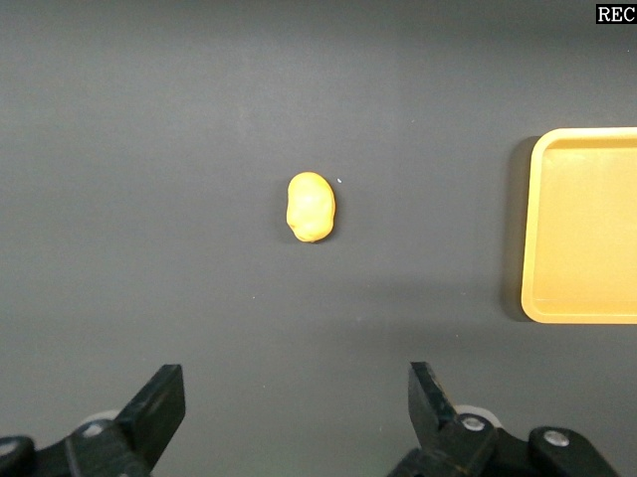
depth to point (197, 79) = 21.1 in
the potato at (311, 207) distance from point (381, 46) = 9.3 in
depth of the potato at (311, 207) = 19.8 in
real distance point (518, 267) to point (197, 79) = 20.8 in
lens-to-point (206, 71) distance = 21.0 in
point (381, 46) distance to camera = 20.3 in
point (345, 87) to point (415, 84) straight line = 3.7 in
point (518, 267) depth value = 21.7 in
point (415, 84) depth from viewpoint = 20.5 in
